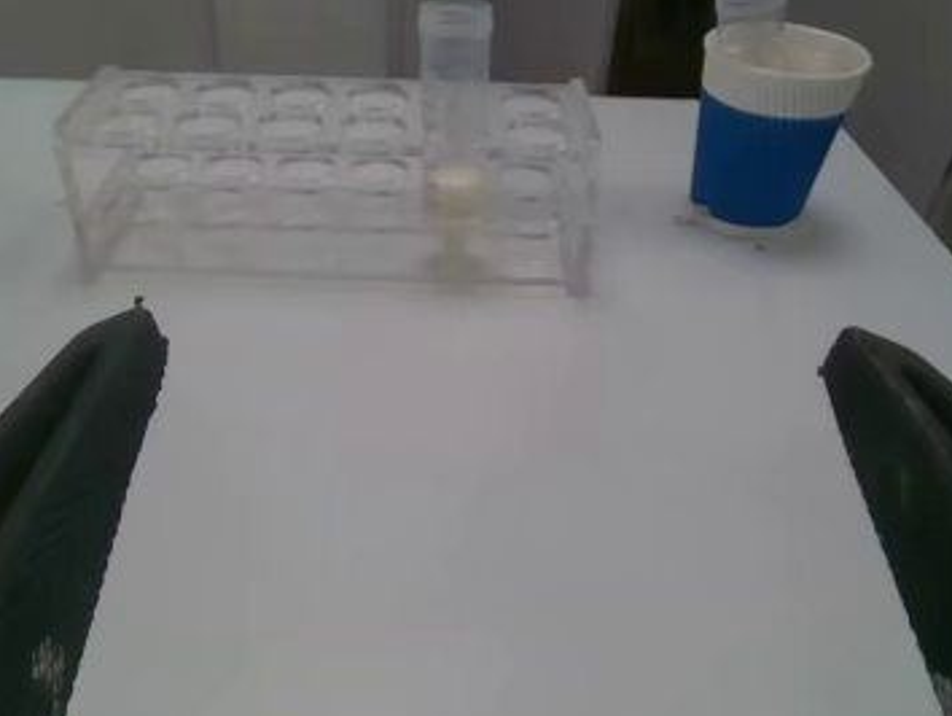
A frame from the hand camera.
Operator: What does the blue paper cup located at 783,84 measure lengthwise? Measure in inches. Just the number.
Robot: 3.9
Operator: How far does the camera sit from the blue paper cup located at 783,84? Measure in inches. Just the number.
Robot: 15.5
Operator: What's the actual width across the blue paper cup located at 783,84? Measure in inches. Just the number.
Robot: 2.4
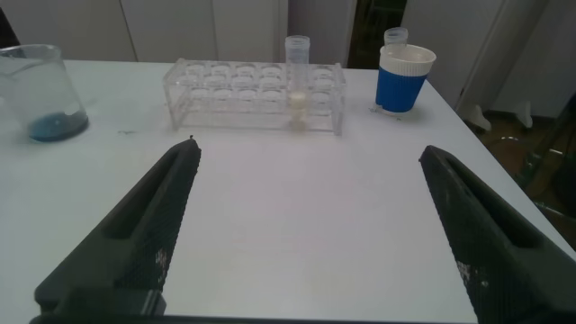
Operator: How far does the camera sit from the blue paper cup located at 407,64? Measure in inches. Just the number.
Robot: 15.6
